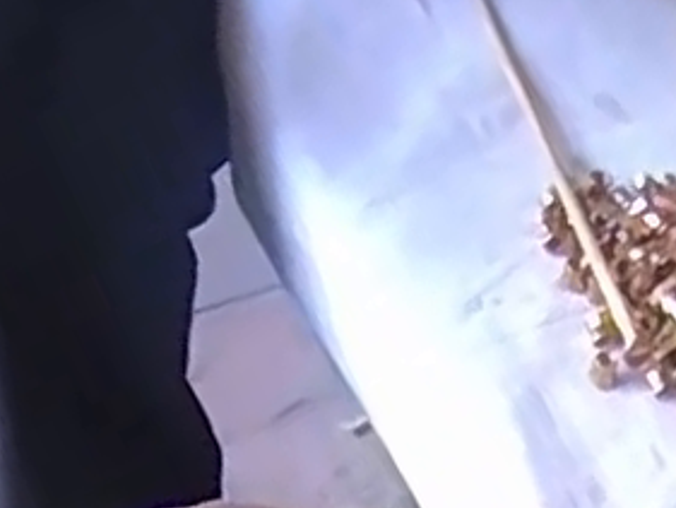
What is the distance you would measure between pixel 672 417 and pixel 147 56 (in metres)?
0.276

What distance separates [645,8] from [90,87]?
0.236 meters

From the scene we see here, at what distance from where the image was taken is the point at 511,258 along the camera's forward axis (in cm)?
50.1

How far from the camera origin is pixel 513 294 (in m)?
0.490

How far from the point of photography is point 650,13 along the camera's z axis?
1.923ft

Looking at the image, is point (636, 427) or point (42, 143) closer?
point (636, 427)

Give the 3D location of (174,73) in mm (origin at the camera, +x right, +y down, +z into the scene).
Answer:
(-69, -77, 609)

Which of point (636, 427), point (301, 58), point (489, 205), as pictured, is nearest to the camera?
point (636, 427)

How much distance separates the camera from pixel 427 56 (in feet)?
1.900

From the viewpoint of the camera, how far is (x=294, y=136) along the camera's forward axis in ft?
1.827

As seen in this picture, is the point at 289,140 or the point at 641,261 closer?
the point at 641,261

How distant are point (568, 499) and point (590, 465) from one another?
0.057ft

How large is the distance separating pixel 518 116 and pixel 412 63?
52mm

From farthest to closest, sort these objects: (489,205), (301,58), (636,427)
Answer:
(301,58)
(489,205)
(636,427)

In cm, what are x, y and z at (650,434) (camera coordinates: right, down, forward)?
(10.3, 5.9, 45.0)

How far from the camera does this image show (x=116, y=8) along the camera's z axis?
0.581 metres

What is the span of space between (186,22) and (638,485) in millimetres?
285

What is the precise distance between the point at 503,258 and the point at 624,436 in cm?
8.4

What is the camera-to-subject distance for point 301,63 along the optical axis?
582mm

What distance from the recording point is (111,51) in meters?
0.589

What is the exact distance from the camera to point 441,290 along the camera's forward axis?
0.491m

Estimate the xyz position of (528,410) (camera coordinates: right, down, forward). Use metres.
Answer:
(0.062, 0.051, 0.455)

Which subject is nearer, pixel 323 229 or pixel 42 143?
pixel 323 229
